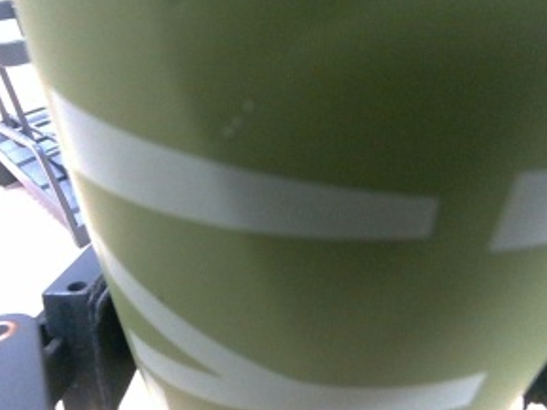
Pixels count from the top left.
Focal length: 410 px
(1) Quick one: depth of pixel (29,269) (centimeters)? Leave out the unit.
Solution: 20.6
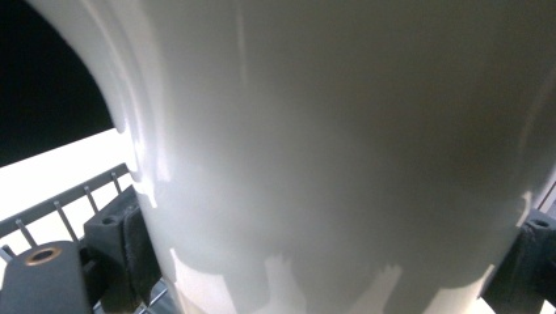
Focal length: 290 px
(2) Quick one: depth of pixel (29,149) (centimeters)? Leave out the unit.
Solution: 43.3
